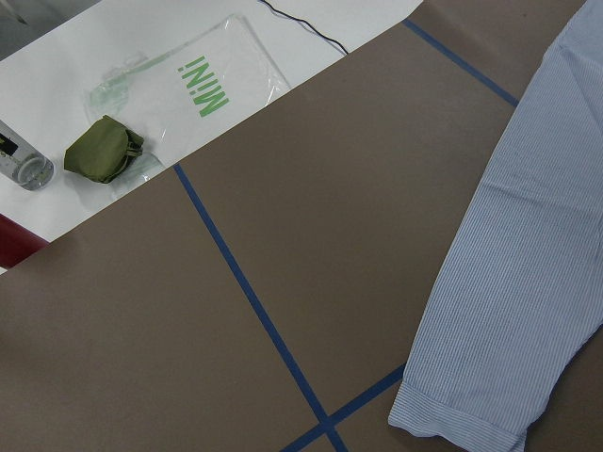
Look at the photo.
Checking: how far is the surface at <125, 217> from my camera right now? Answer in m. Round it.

0.59 meters.

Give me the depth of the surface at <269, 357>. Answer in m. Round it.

0.47 meters.

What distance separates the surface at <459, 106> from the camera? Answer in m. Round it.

0.56 meters.

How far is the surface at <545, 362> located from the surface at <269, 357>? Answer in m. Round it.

0.27 meters.

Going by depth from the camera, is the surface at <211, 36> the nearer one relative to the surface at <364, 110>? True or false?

False.

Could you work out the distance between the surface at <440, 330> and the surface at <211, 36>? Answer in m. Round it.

0.75 meters.

